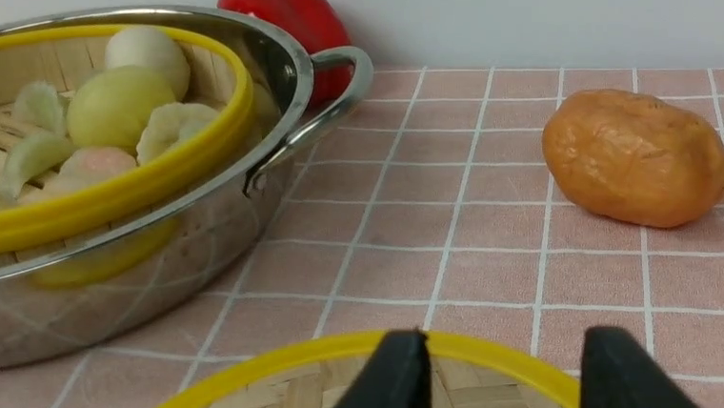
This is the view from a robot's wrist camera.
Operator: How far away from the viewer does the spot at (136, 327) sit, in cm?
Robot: 37cm
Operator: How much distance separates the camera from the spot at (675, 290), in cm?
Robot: 35cm
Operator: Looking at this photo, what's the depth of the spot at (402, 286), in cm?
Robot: 37cm
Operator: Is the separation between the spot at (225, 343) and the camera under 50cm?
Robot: Yep
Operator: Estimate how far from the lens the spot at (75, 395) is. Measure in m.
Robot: 0.35m
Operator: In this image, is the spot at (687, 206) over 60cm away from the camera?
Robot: Nope
